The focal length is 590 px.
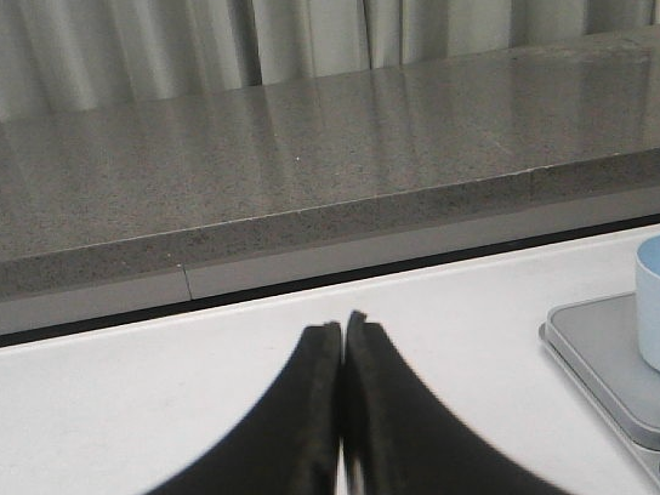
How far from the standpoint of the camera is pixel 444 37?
1207 millimetres

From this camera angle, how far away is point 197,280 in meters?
0.625

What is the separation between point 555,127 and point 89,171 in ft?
1.960

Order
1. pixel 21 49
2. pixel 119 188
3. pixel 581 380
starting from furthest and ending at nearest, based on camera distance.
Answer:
pixel 21 49, pixel 119 188, pixel 581 380

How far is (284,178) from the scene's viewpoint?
68.0cm

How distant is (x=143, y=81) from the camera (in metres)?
1.134

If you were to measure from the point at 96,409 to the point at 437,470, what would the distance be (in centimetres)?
50.9

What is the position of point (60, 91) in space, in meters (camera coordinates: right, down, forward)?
(-0.499, -0.289, 1.110)

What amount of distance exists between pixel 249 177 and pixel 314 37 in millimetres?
540

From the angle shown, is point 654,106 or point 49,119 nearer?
point 654,106

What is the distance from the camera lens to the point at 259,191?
25.98 inches

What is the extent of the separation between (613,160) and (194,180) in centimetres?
47.0

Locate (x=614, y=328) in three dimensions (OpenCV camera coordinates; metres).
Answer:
(0.224, 0.063, 0.471)

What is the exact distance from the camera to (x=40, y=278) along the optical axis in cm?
59.5

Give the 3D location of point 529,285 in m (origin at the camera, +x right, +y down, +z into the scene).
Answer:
(0.202, 0.039, 0.601)

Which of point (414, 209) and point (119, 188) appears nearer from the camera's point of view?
point (414, 209)

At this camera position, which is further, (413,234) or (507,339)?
(413,234)

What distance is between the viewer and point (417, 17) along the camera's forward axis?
1.140 m

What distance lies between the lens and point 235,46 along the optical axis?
3.622ft

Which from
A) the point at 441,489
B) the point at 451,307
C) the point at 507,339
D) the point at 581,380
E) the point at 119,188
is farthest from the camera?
the point at 119,188

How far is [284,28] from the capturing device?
1.127 m

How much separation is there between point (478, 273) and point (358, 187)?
0.158 m

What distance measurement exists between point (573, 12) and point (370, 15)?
0.417m
